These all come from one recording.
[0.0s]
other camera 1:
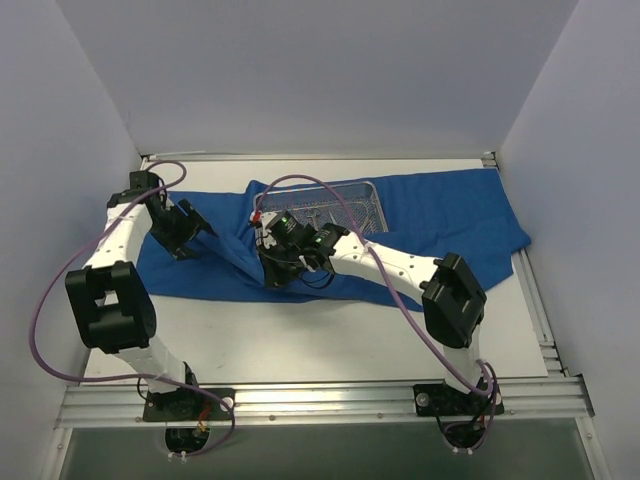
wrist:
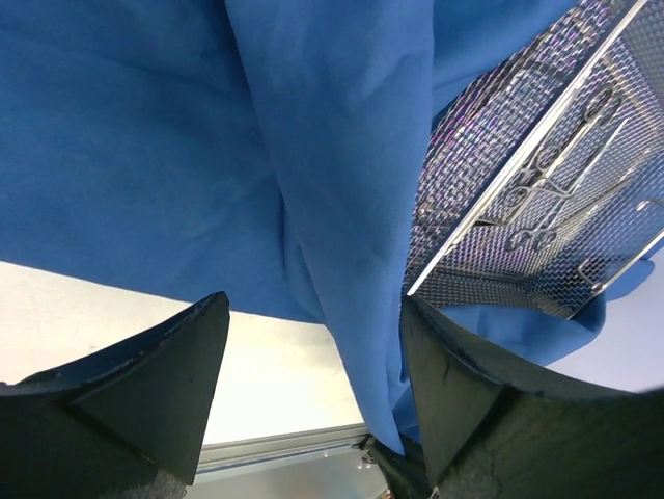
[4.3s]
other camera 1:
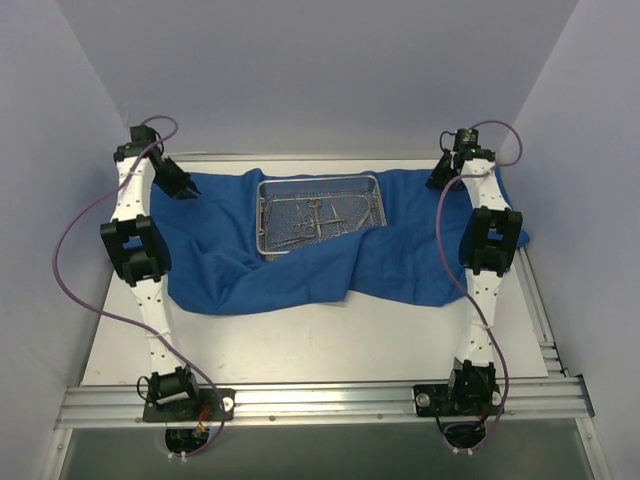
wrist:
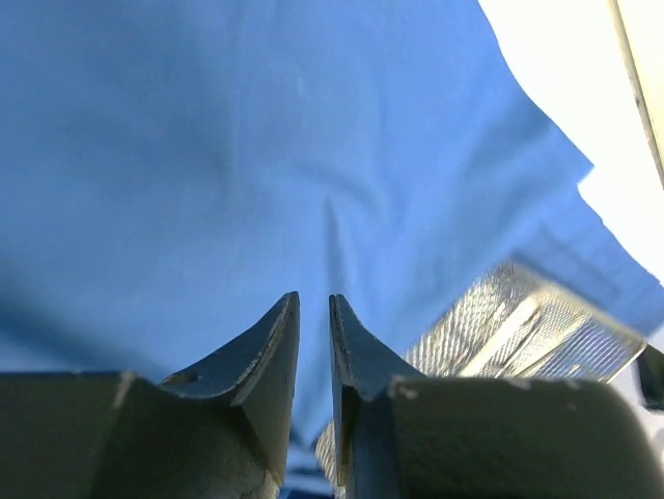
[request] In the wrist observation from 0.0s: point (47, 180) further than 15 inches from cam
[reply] no
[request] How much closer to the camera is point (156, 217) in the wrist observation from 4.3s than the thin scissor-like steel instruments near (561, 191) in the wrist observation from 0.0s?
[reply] 8.6 inches
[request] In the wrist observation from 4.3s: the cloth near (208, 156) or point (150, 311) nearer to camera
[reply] the cloth near (208, 156)
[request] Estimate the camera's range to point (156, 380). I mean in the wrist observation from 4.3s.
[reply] 9.2 inches
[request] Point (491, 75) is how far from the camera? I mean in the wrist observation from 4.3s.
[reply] 8.6 inches
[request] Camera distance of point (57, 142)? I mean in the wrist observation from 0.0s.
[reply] 6.7 inches
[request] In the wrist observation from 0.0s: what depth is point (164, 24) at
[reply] 6.2 inches
